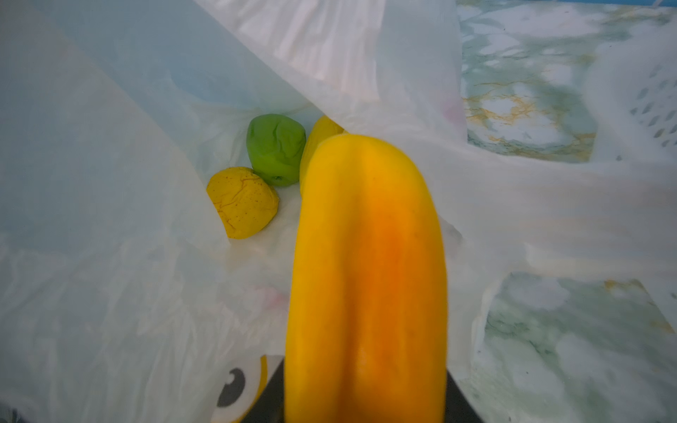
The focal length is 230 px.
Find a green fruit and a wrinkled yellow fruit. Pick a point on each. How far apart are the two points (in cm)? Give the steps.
Green fruit: pixel (276, 135), depth ~ 25.3 cm
Wrinkled yellow fruit: pixel (245, 201), depth ~ 24.3 cm
Offset across the image ~ 7.3 cm
Depth offset = 25.3 - 24.3 = 1.0 cm
Straight-line distance = sqrt(offset across the image**2 + depth offset**2) = sqrt(7.3**2 + 1.0**2) = 7.4 cm
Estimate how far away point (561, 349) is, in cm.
17.3
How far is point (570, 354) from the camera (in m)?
0.170
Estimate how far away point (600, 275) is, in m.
0.183
